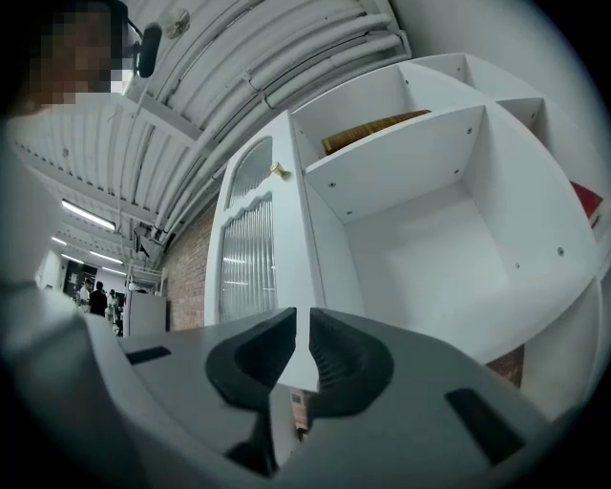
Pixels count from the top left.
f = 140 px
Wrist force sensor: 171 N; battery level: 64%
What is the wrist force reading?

171 N

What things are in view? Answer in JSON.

["gripper", "white shelving unit", "cabinet door with ribbed glass", "gold knob", "brown book-like object", "red object", "brick wall", "ceiling pipes", "ceiling lights", "people"]

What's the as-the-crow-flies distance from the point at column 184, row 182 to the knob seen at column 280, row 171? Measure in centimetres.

192.4

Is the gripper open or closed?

The gripper is nearly closed, with only a narrow gap between its fingers.

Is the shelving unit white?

Yes, the shelving unit is white.

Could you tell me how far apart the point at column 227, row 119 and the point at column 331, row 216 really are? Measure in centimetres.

111.0

